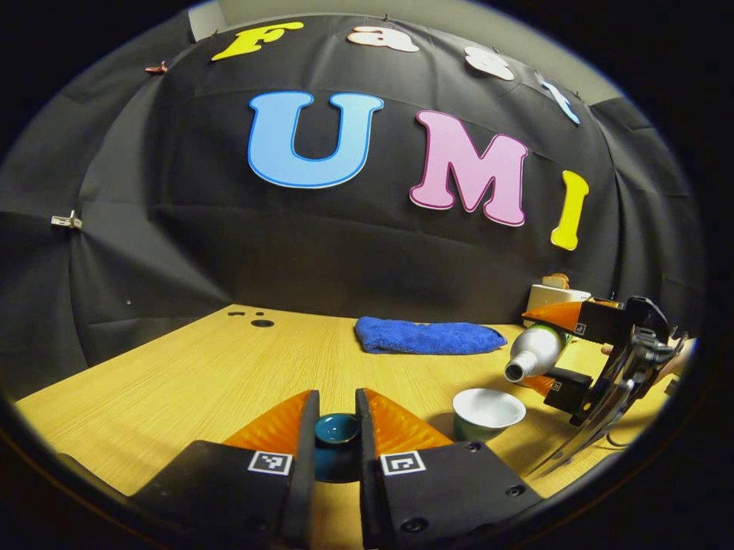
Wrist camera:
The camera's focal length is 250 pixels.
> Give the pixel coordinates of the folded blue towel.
(427,338)
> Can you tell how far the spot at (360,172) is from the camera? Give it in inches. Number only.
21.3
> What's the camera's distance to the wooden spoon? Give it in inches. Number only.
not in view
